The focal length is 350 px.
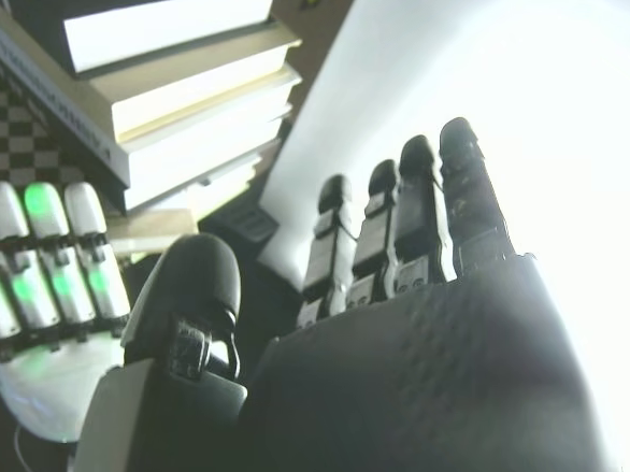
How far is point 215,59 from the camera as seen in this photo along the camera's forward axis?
255 millimetres

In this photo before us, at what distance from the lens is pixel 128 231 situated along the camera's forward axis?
269 mm

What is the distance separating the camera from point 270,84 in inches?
12.15

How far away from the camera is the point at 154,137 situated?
241 millimetres

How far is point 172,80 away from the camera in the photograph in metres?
0.233

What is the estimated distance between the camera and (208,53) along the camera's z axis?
25.3 centimetres
